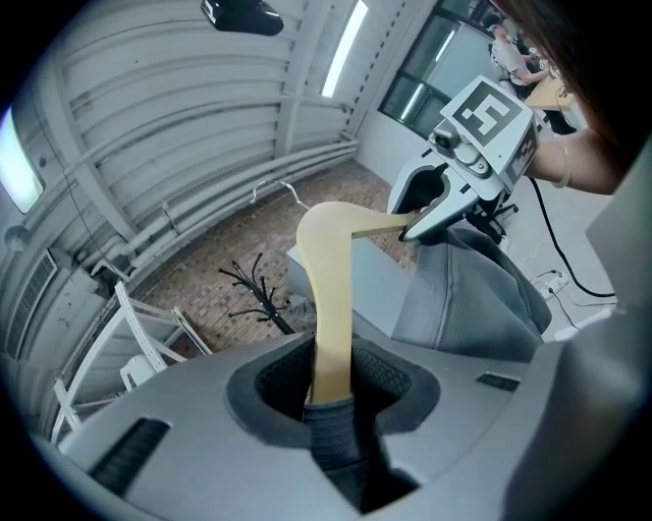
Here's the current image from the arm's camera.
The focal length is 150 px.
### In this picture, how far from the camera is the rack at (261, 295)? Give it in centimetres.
78.7

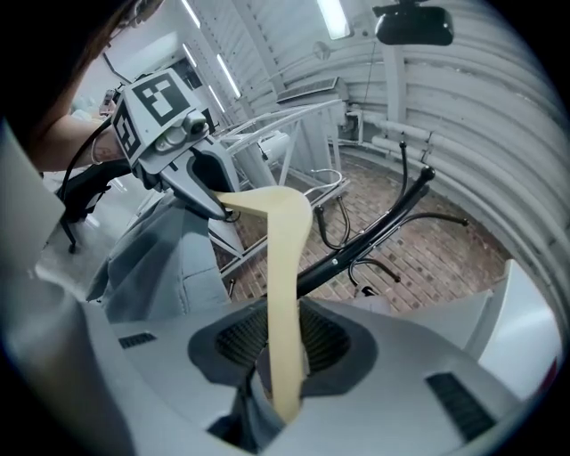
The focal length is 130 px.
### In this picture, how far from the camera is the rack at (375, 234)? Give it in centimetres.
27.5

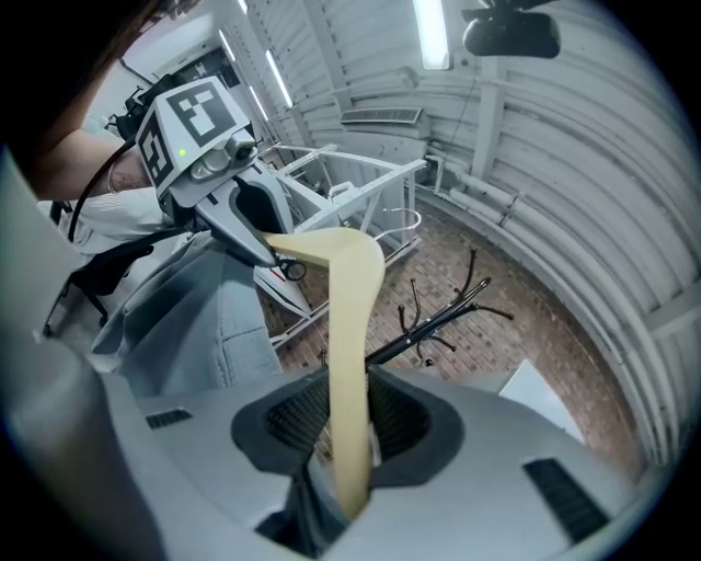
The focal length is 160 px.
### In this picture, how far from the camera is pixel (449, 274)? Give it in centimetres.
108.3

